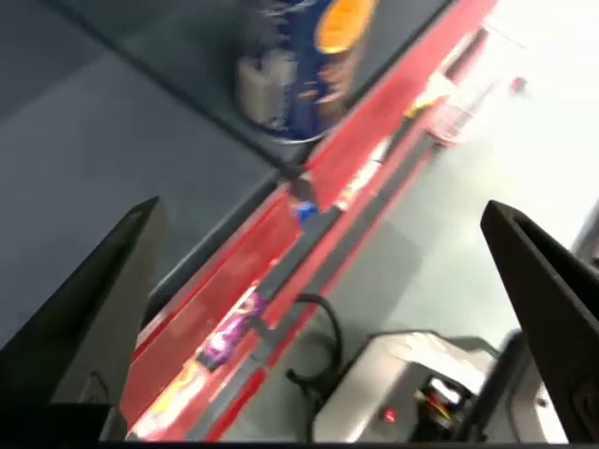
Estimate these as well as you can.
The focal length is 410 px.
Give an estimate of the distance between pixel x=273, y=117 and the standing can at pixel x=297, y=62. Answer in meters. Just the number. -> 0.04
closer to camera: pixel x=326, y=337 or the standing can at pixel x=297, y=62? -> standing can at pixel x=297, y=62
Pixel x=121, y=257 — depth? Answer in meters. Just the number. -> 0.10
